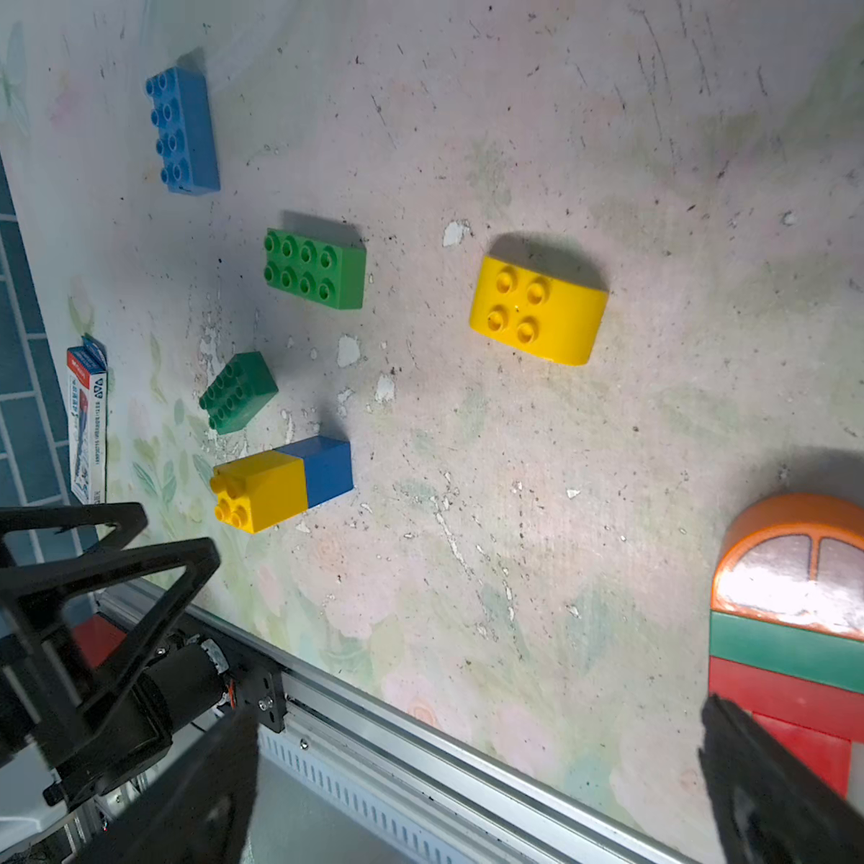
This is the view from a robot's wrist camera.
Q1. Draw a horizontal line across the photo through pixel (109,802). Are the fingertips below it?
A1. No.

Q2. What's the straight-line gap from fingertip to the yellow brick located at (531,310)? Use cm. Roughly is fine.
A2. 16 centimeters, roughly.

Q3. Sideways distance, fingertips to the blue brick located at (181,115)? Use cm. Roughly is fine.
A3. Something like 19 centimeters to the left.

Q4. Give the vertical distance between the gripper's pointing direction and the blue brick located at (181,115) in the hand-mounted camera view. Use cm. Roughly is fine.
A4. Offset is 13 centimeters up.

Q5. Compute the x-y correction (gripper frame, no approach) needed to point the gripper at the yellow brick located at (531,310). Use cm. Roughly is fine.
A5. Aligning the claw with the yellow brick located at (531,310) in the tool frame takes 3 centimeters to the right and 4 centimeters up.

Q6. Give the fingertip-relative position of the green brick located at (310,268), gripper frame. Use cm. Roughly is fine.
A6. Looks like 9 centimeters to the left, 5 centimeters up and 23 centimeters forward.

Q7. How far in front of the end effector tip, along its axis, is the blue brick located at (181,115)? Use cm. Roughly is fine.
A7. 31 centimeters along the approach axis.

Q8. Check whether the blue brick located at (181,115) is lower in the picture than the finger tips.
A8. No.

